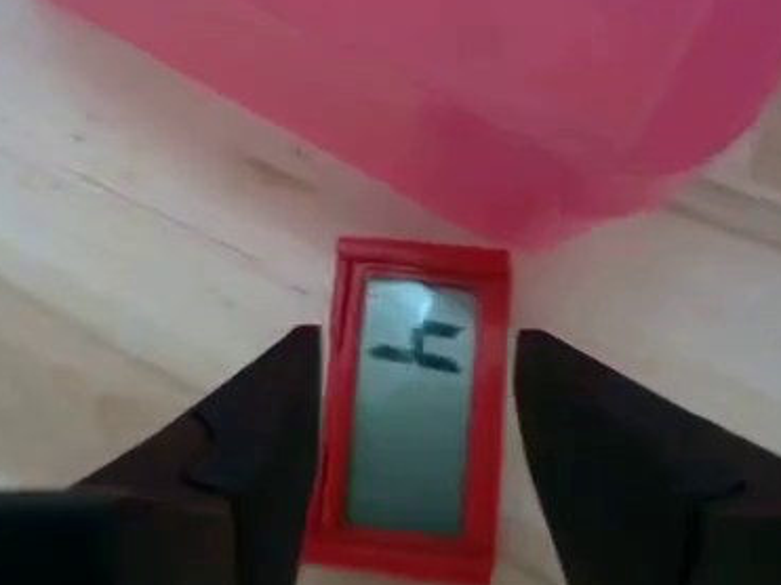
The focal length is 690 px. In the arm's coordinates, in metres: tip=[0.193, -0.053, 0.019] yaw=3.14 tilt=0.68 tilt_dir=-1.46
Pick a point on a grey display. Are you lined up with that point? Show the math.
Grey display: pixel (419, 329)
Spot straight below the gripper: (421, 369)
Offset right in the picture ≈ 0.000 m
Offset up in the picture ≈ 0.008 m
Picture right, in the arm's axes = (cos(yaw), sin(yaw)) = (cos(3.14), sin(3.14)) = (-1.000, 0.002)
Picture up, in the arm's axes = (-sin(yaw), cos(yaw)) = (-0.002, -1.000)
Move = offset right * picture right + offset up * picture up = 0.000 * (-1.000, 0.002) + 0.008 * (-0.002, -1.000) = (0.000, -0.008) m
Goal = tip + move = (0.193, -0.053) + (0.000, -0.008) = (0.193, -0.061) m
Distance to move = sqrt(0.000^2 + (-0.008)^2) = 0.008 m
Lined up (within 0.02 m)? 0.008 < 0.02, so yes
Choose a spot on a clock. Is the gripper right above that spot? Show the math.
Clock: pixel (405, 510)
Spot straight below the gripper: (421, 369)
Offset right in the picture ≈ -0.004 m
Offset up in the picture ≈ -0.024 m
Picture right, in the arm's axes = (cos(yaw), sin(yaw)) = (cos(3.14), sin(3.14)) = (-1.000, 0.002)
Picture up, in the arm's axes = (-sin(yaw), cos(yaw)) = (-0.002, -1.000)
Move = offset right * picture right + offset up * picture up = -0.004 * (-1.000, 0.002) + (-0.024) * (-0.002, -1.000) = (0.004, 0.024) m
Goal = tip + move = (0.193, -0.053) + (0.004, 0.024) = (0.197, -0.029) m
Distance to move = sqrt(0.004^2 + 0.024^2) = 0.024 m
Lined up (within 0.02 m)? 0.024 >= 0.02, so no
